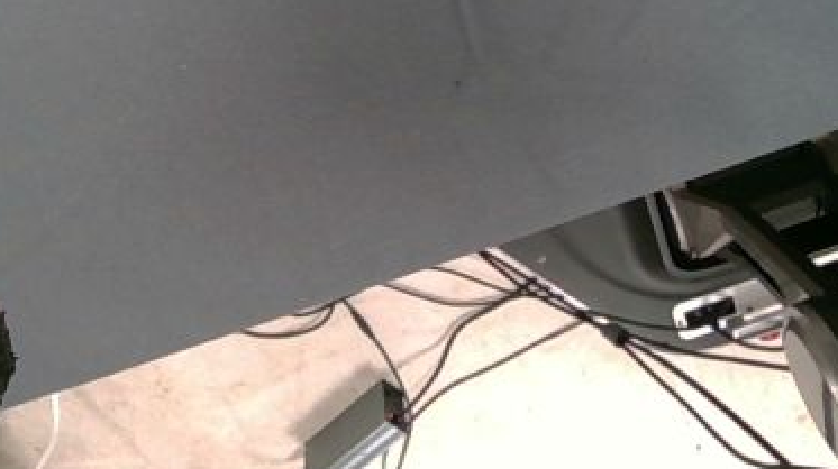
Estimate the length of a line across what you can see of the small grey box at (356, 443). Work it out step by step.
Real span ~ 9.8 cm
Endpoints: (336, 418), (371, 461)
Span in the image = sqrt((371 - 336)**2 + (461 - 418)**2) = 55 px
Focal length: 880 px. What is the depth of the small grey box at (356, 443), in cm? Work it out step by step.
Distance = focal length * real span / span in the image = 880 * 9.8 / 55 = 156.8 cm
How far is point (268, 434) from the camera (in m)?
1.589
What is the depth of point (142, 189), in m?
0.297
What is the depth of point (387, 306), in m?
1.459
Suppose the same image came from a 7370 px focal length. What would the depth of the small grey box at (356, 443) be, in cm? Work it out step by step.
Distance = focal length * real span / span in the image = 7370 * 9.8 / 55 = 1313.2 cm
